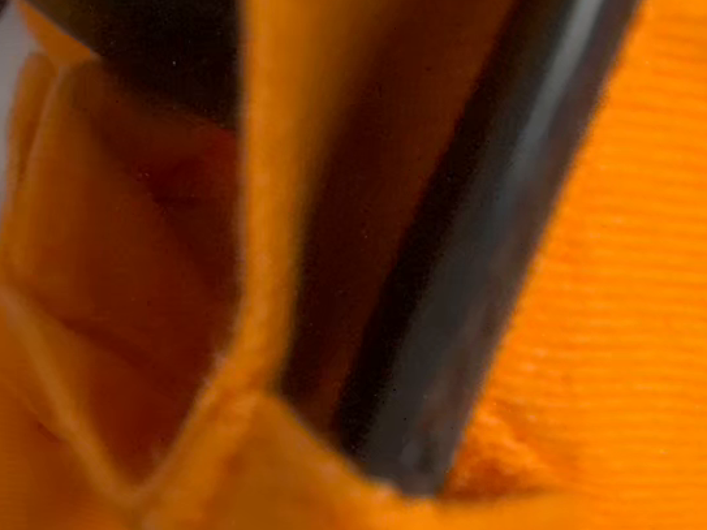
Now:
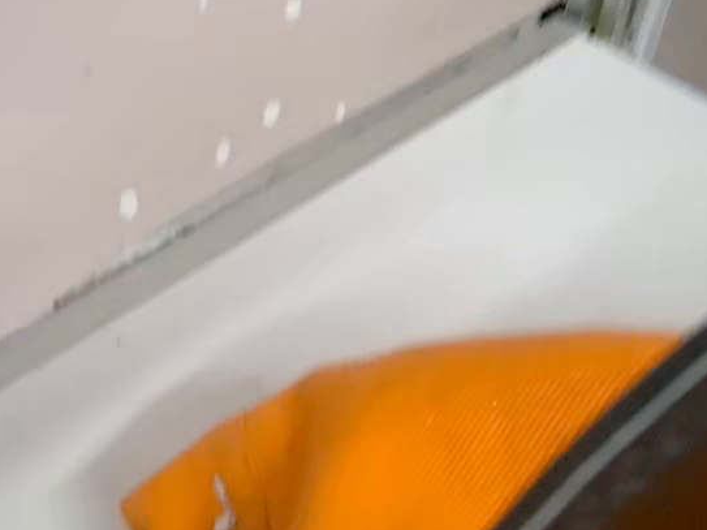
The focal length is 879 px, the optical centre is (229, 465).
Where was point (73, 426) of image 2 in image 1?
out of view
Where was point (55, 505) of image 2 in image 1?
out of view
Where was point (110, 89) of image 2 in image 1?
out of view
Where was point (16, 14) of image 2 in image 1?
out of view
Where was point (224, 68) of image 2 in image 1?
out of view
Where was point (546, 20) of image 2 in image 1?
out of view
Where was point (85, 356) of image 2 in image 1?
out of view
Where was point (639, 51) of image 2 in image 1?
out of view
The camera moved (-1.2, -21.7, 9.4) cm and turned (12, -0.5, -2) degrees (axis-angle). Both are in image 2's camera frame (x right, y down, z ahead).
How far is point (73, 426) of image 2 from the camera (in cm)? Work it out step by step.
In image 1: out of view, so can't triangulate
Depth by eye ≈ 31.0 cm
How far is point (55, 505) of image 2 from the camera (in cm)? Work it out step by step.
In image 1: out of view, so can't triangulate
Depth by eye ≈ 29.2 cm
